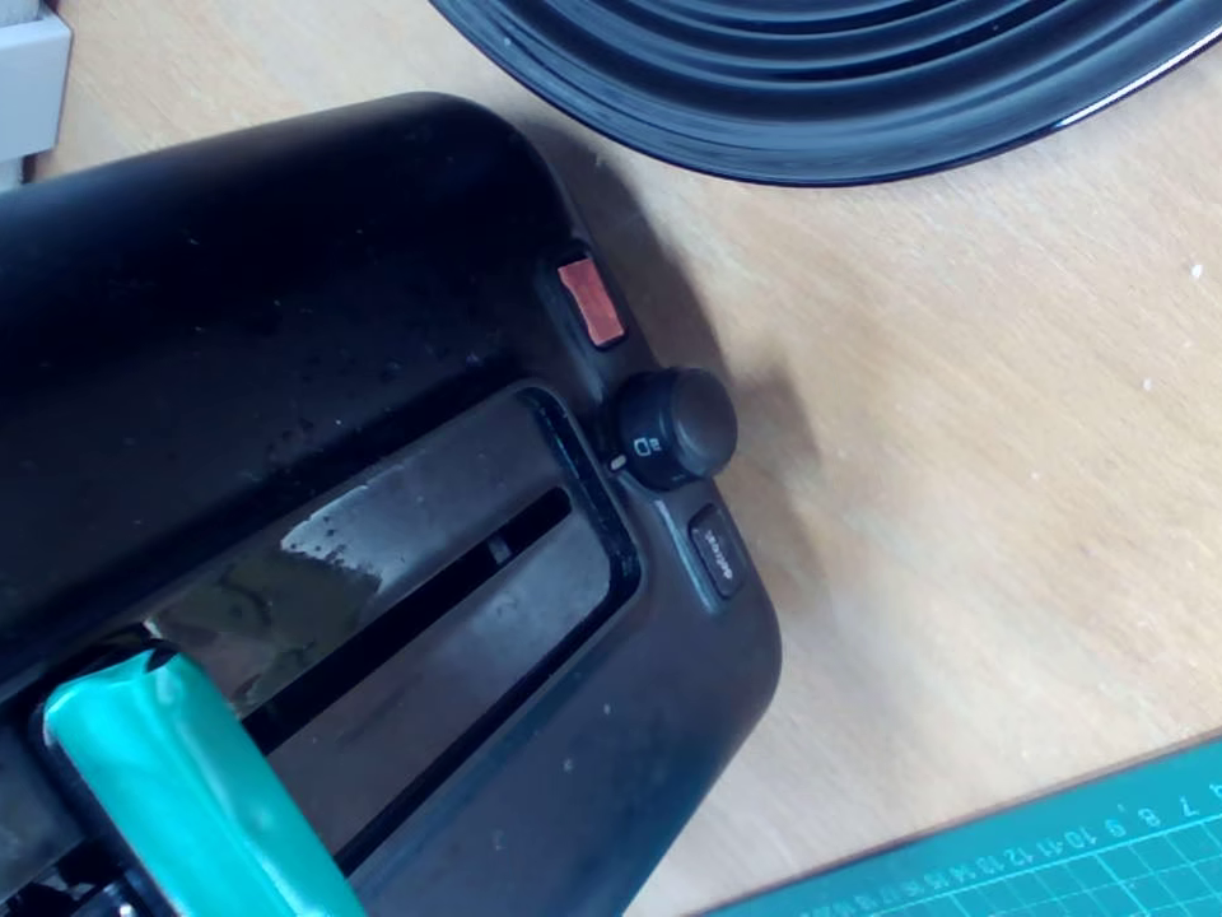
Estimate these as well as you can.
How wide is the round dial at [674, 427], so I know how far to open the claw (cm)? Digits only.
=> 4.6
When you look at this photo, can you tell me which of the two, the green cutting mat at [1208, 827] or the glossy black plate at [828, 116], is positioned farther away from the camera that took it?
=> green cutting mat
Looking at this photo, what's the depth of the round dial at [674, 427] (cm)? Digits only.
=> 32.3
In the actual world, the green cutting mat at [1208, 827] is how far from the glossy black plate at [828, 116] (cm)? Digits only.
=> 30.5
